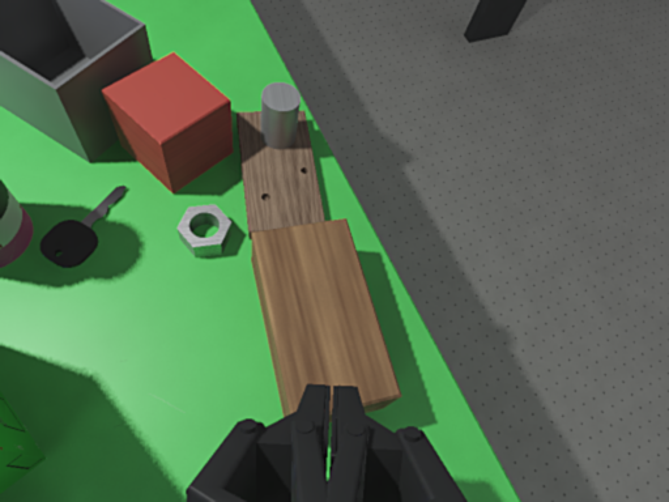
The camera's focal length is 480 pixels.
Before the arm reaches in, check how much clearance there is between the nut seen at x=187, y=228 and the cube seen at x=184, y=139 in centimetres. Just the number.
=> 2.0
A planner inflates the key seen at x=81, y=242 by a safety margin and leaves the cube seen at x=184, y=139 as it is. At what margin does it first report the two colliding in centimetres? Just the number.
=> 1.6
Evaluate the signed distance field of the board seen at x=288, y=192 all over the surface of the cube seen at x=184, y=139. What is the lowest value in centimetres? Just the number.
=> 0.4
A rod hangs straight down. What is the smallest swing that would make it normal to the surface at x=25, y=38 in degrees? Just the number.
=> 90
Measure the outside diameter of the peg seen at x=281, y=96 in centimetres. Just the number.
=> 2.3
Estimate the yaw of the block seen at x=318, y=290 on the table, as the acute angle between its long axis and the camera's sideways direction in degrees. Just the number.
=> 75
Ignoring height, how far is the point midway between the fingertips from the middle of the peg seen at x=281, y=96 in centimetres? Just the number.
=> 18.5
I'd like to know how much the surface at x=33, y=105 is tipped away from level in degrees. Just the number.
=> 90
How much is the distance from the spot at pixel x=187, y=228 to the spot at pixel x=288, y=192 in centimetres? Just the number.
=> 6.3
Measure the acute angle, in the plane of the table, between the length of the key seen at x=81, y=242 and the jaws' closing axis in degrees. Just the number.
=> 64
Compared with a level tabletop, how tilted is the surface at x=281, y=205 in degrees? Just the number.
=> 0
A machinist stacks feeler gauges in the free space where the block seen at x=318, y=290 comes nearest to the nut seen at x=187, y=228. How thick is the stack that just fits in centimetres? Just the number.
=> 1.7
